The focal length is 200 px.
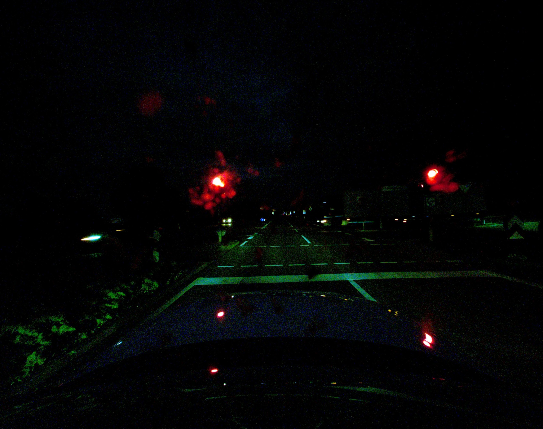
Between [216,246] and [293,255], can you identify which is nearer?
[293,255]

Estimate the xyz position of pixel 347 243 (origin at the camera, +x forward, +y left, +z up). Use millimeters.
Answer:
(10205, -3611, -1517)

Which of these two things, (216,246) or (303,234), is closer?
(216,246)

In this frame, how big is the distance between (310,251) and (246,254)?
8.43 ft

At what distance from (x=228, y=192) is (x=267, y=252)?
4476 mm

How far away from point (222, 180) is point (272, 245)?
175 inches

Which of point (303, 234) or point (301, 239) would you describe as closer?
point (301, 239)

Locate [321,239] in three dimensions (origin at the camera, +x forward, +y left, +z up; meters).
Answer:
(12.35, -2.81, -1.54)

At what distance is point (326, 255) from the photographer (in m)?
7.39

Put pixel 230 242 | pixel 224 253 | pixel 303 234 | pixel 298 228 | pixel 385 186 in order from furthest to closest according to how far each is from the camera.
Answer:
pixel 298 228 → pixel 385 186 → pixel 303 234 → pixel 230 242 → pixel 224 253

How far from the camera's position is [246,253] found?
8127 mm

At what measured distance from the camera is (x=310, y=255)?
24.4ft

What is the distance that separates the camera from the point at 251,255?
25.6 ft

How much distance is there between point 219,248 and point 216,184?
132 inches

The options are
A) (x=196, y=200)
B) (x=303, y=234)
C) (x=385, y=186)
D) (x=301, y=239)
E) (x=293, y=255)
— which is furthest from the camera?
(x=196, y=200)

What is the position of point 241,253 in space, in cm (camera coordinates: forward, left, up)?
(827, 140, -160)

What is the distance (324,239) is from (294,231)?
5968mm

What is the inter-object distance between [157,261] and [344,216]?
65.8 feet

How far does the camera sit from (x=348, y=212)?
21778mm

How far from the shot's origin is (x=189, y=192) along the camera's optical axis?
3531 cm

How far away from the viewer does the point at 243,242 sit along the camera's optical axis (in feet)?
36.9

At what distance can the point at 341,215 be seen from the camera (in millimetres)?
21752

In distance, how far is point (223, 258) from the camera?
7.29m
